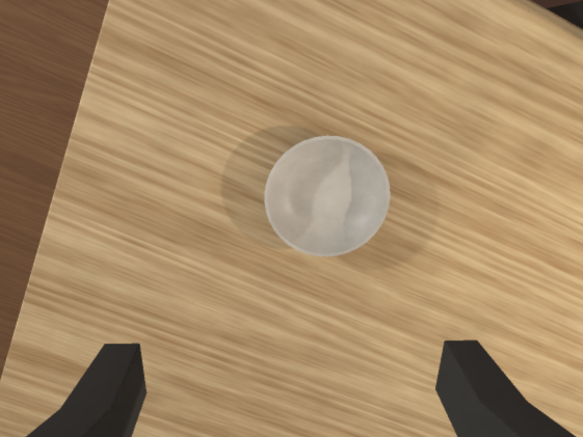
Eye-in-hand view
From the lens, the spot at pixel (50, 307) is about 46.8 cm away.
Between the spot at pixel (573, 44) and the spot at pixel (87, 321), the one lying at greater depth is the spot at pixel (87, 321).
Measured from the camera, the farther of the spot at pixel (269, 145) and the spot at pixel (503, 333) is the spot at pixel (503, 333).
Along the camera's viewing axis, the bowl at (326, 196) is 43.1 cm out.
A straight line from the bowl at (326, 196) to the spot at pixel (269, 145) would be 7.3 cm long.
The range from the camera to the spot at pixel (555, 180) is 43.4 cm.
